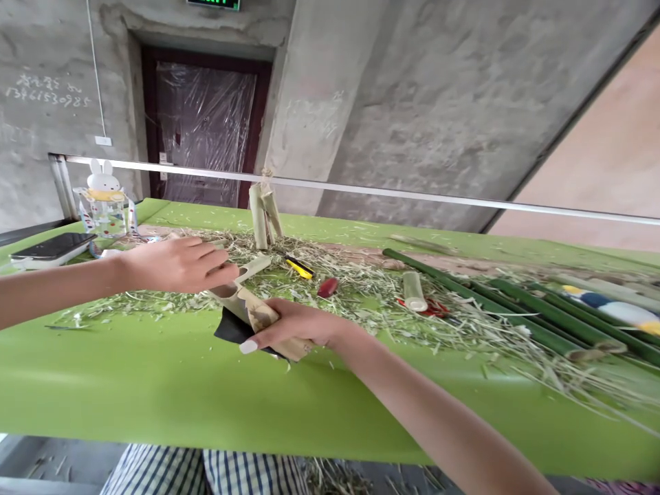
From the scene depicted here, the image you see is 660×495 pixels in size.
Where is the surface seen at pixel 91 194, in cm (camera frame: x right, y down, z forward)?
(-56.8, -17.9, 37.6)

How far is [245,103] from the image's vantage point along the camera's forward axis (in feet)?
5.417

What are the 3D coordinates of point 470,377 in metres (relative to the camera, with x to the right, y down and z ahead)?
(0.168, 0.223, 0.366)

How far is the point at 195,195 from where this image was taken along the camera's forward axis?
1.892 m

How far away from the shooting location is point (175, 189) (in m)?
1.785

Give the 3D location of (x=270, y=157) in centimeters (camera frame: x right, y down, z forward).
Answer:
(-43.1, -91.3, 161.5)

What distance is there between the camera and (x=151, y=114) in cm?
137.8

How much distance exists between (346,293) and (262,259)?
0.663 feet

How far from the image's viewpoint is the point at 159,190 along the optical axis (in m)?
1.757

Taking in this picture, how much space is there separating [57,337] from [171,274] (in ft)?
0.705

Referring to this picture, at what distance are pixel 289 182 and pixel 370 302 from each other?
19.81 inches

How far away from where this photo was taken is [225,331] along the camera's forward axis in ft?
0.649

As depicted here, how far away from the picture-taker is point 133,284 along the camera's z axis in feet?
0.511

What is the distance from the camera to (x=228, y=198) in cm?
199.1

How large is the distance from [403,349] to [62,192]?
1.067m

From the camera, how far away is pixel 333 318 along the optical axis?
0.259 m

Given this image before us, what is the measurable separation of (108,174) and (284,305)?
61.8 centimetres

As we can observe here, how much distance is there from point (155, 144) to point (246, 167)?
0.858m
